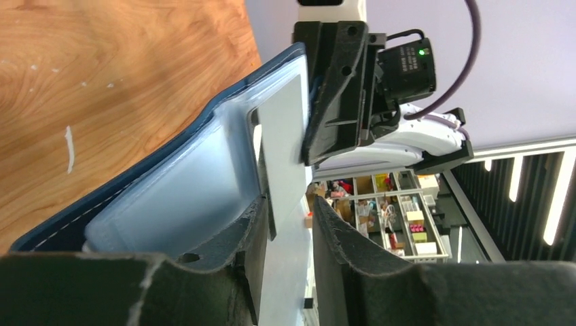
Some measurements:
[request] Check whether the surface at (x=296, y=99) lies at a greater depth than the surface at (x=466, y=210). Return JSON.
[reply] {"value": false}
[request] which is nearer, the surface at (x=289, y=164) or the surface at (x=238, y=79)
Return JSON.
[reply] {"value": "surface at (x=289, y=164)"}
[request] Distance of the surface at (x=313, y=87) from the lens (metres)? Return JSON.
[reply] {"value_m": 0.220}
